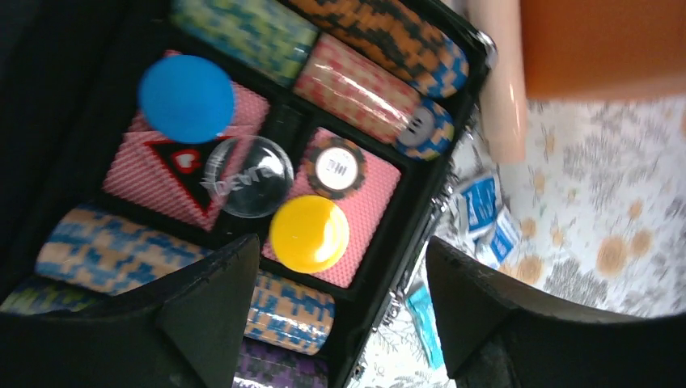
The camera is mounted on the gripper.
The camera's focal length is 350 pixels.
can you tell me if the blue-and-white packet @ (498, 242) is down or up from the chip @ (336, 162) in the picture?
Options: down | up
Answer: down
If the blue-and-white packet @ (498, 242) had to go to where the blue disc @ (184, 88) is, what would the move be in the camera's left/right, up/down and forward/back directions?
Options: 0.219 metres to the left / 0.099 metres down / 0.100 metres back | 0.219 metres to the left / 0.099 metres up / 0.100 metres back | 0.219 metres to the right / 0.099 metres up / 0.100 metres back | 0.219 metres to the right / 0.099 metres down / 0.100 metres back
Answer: 0.219 metres to the left / 0.099 metres up / 0.100 metres back
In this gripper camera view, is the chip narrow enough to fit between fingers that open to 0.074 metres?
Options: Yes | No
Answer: Yes
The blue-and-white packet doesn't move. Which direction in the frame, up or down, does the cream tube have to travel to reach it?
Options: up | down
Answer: down
